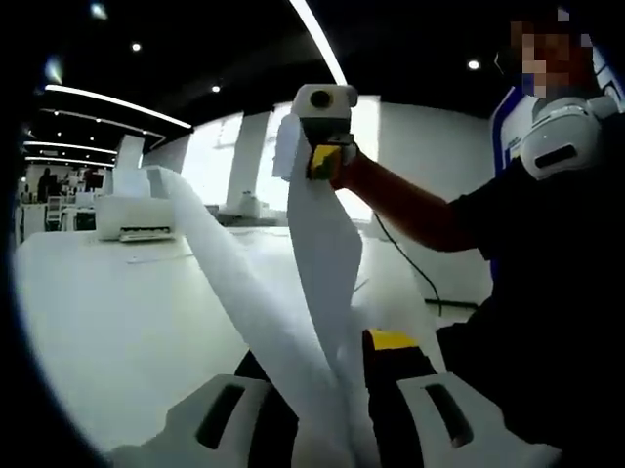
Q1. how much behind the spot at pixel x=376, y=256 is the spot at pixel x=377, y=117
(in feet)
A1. 4.8

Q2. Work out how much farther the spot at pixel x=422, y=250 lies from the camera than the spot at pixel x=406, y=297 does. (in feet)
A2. 5.7

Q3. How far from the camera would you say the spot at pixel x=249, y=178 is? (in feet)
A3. 9.6

